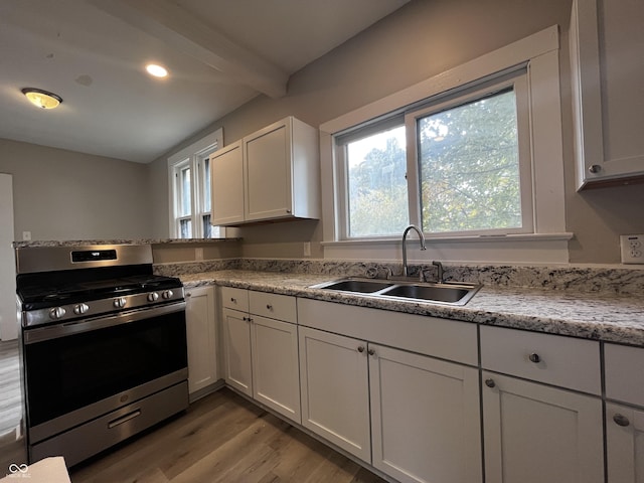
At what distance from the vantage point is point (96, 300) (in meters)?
1.41

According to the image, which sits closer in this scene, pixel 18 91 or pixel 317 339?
pixel 317 339

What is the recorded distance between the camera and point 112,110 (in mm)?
2904

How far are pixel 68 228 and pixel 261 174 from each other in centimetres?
374

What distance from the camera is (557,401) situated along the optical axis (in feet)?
2.60

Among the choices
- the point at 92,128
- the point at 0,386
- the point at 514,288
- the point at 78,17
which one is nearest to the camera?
the point at 514,288

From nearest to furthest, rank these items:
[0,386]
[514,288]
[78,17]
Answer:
[514,288], [78,17], [0,386]

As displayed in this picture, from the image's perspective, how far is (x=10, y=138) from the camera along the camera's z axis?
3459 mm

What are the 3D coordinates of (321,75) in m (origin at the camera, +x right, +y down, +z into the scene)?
(0.00, -1.32, 2.13)

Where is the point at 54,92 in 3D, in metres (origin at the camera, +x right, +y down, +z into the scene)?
(-2.50, -1.40, 2.50)

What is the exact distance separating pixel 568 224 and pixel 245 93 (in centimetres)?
273

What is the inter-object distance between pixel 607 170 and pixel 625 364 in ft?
2.11

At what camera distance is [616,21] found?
0.89 meters

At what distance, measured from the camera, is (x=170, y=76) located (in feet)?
7.73

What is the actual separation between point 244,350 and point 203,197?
234 centimetres

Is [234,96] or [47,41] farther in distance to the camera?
[234,96]

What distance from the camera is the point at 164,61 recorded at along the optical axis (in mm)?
2143

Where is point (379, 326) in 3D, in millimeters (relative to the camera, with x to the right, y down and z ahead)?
(251, 368, 1156)

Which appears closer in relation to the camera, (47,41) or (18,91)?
(47,41)

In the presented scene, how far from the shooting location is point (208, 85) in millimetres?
2490

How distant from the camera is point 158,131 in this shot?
3480 mm

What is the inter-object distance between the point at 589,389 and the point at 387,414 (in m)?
0.70

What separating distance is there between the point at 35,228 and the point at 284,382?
434 centimetres
